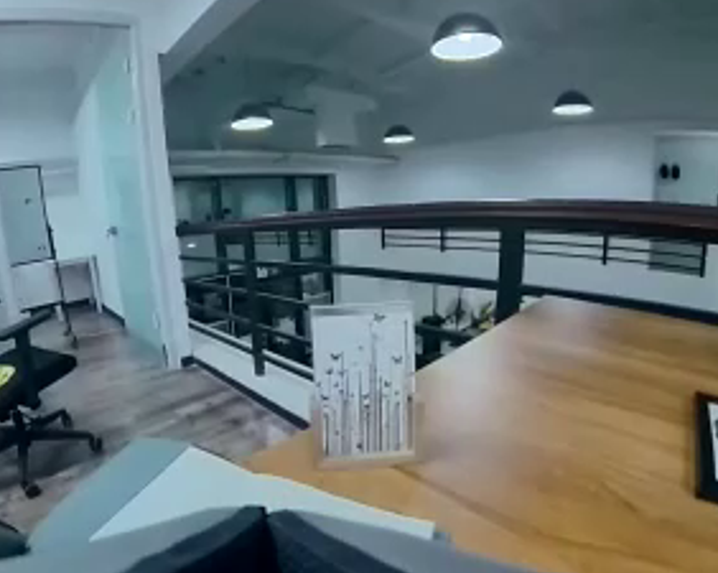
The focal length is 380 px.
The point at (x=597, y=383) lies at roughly 49 cm from the camera.
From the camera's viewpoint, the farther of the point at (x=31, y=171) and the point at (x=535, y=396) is the point at (x=31, y=171).
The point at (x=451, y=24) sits 259 cm from the camera.
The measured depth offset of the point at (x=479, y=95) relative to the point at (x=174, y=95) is 168 cm.
